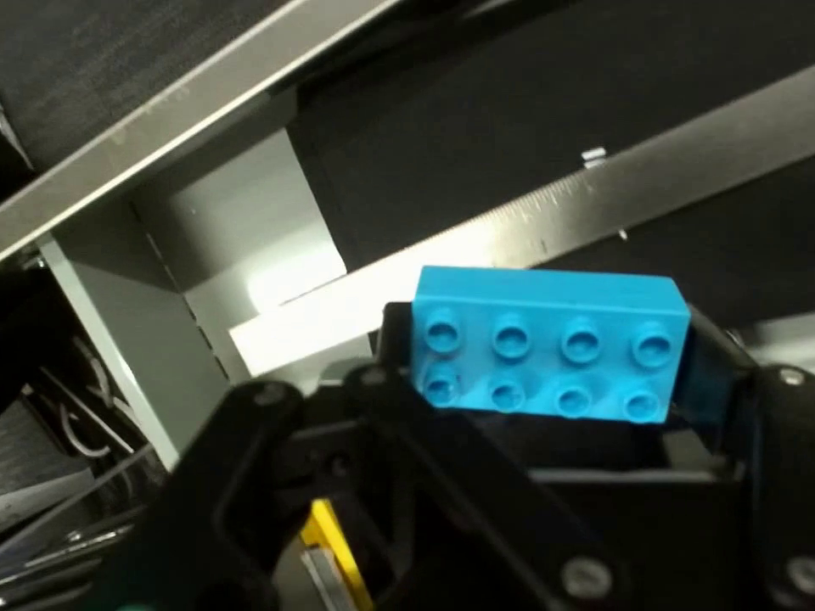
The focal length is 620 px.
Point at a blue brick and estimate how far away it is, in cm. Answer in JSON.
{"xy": [550, 344], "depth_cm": 14.9}
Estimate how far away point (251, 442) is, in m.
0.099
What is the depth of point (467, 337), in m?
0.150
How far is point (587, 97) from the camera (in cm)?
25.0
